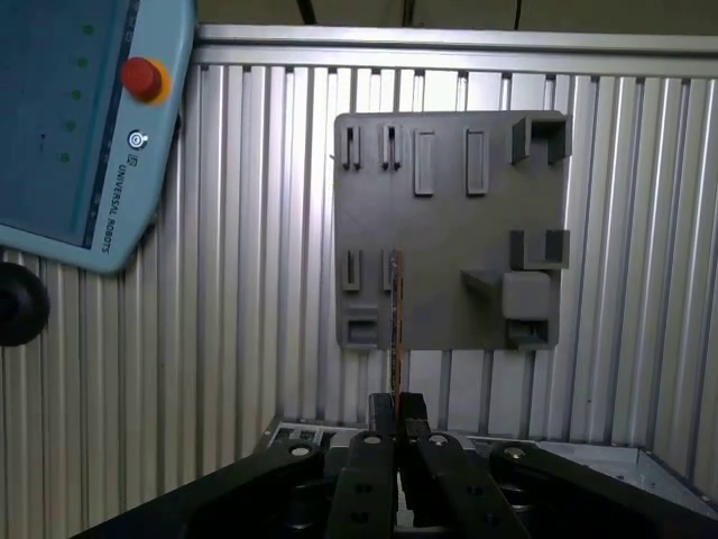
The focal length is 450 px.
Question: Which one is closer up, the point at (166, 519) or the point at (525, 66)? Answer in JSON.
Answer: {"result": "point at (166, 519)"}

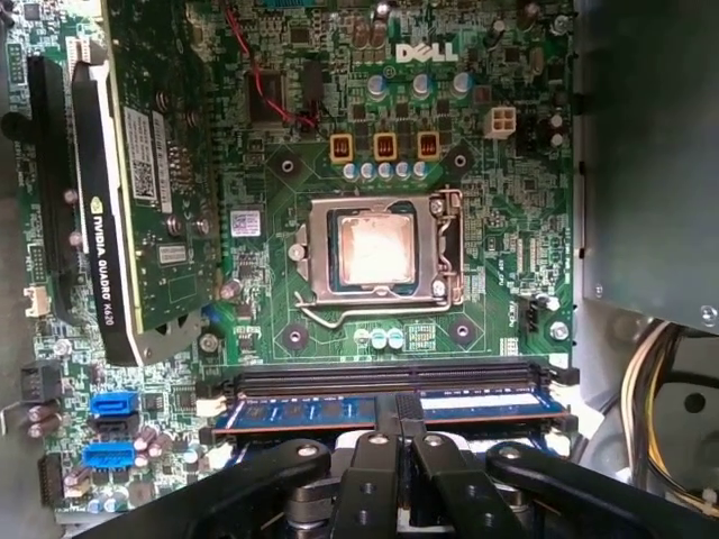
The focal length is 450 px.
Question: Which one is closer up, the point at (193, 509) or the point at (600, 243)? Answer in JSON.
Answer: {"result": "point at (193, 509)"}

